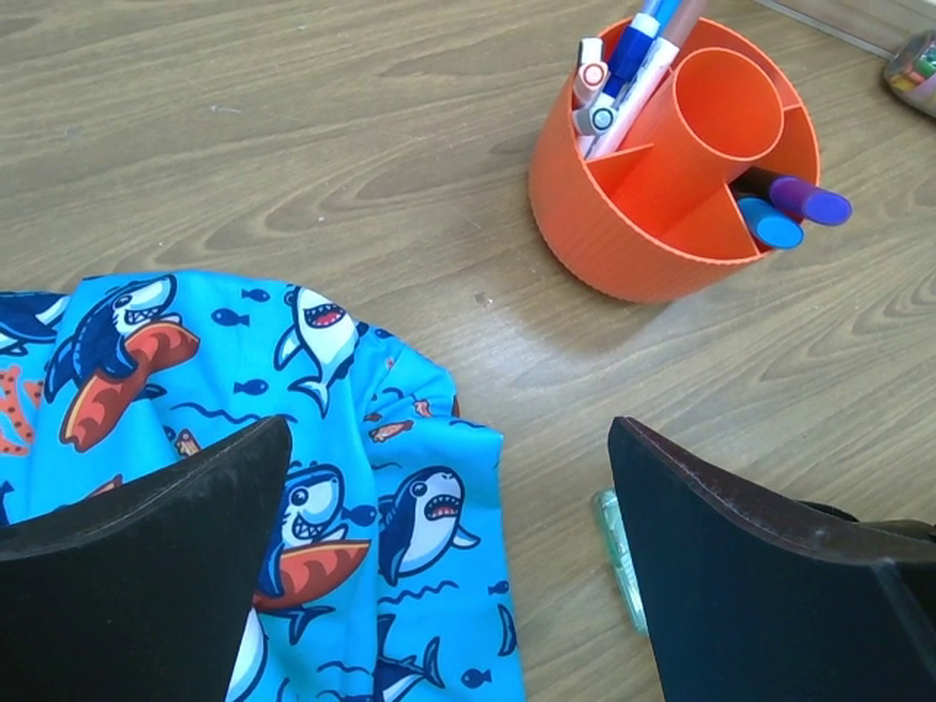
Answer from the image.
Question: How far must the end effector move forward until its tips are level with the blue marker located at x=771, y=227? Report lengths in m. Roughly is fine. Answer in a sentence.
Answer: In the pointing direction, the distance still to close between the jaws and the blue marker located at x=771, y=227 is 0.15 m.

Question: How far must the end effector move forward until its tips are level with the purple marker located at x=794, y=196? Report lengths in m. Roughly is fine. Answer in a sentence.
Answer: In the pointing direction, the distance still to close between the jaws and the purple marker located at x=794, y=196 is 0.16 m.

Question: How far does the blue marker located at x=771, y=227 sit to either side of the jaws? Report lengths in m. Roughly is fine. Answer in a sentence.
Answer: The side offset from the fingertips to the blue marker located at x=771, y=227 works out to 0.16 m to the right.

